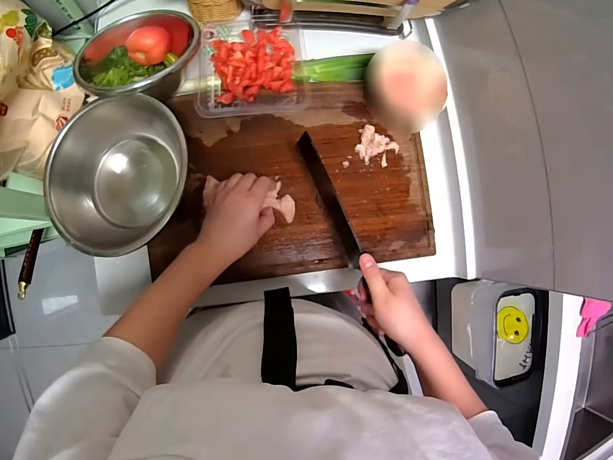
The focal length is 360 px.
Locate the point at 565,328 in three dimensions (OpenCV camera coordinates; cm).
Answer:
(58.7, 20.0, 62.1)

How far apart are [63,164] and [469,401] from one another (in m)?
0.588

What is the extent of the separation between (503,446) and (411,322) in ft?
0.600

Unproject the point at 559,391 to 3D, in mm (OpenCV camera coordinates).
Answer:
(605, 358, 616)

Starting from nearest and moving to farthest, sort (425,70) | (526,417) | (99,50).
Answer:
(99,50) → (425,70) → (526,417)

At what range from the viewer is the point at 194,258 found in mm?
390

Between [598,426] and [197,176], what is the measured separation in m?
1.483

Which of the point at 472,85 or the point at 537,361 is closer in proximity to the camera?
the point at 472,85

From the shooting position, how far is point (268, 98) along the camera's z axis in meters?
0.510

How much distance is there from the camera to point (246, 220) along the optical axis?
420 millimetres

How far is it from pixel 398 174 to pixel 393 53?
0.216 meters

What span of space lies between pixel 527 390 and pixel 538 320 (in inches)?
7.16

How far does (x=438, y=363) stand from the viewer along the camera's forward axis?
0.359 m

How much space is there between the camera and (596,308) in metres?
0.605

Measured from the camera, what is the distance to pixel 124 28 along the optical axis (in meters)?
0.430

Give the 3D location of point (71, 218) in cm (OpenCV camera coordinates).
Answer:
(-31.2, -2.4, 40.2)

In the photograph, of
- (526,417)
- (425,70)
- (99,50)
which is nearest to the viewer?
(99,50)

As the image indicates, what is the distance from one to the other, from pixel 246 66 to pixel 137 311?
1.227 ft

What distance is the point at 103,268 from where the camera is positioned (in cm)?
47.7

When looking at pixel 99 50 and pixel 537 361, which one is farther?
pixel 537 361

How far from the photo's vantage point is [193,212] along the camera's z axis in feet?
1.605

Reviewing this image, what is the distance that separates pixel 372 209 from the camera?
531 mm
